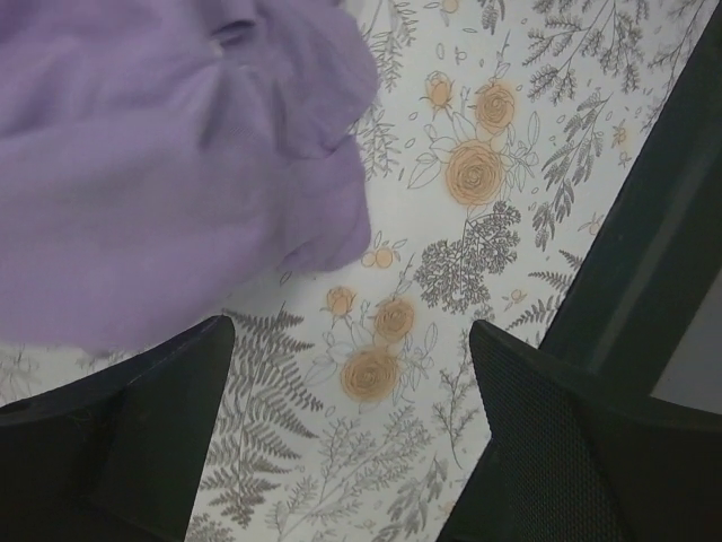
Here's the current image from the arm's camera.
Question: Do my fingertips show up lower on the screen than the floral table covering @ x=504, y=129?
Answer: Yes

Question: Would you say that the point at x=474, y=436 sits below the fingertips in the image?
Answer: Yes

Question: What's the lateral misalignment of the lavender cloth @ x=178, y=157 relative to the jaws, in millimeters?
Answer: Left 49 mm

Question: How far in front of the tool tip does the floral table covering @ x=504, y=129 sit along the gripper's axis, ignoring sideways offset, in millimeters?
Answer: 166 mm

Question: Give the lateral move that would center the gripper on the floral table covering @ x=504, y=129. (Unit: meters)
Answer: Right 0.096 m

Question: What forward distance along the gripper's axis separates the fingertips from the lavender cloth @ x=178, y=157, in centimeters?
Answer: 2.6 cm

